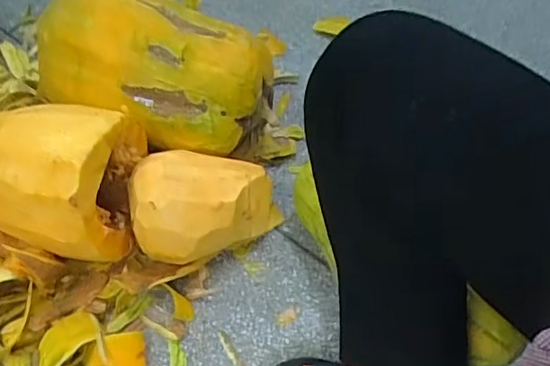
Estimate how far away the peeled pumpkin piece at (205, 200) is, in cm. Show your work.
Edge pixels: (130, 216), (281, 217)
True span ~ 19.9 cm
Span in pixels = sqrt((281 - 130)**2 + (217 - 216)**2) = 151 px
Focal length ~ 540 px
Distance from the camera = focal length * true span / span in pixels = 540 * 19.9 / 151 = 71.2 cm
